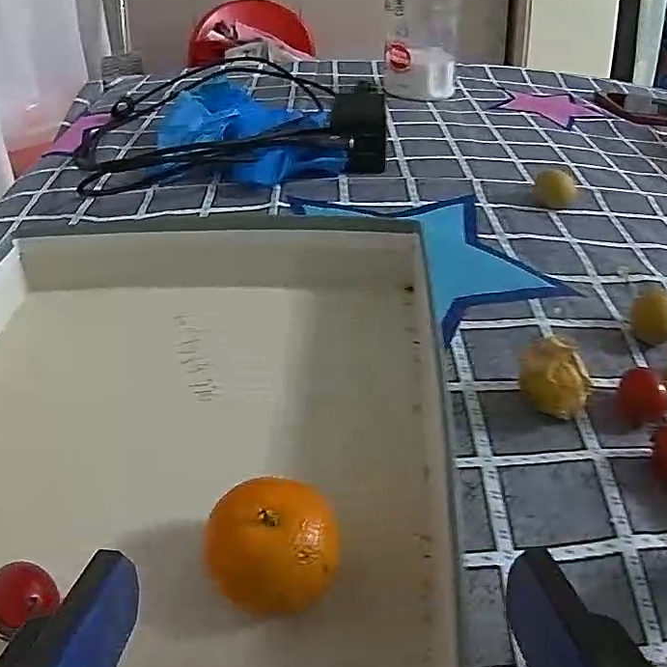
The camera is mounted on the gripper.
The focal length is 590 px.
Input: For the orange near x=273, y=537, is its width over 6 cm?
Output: no
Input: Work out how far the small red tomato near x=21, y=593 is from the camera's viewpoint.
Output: 15 cm
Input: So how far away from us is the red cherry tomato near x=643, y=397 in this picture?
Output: 20 cm
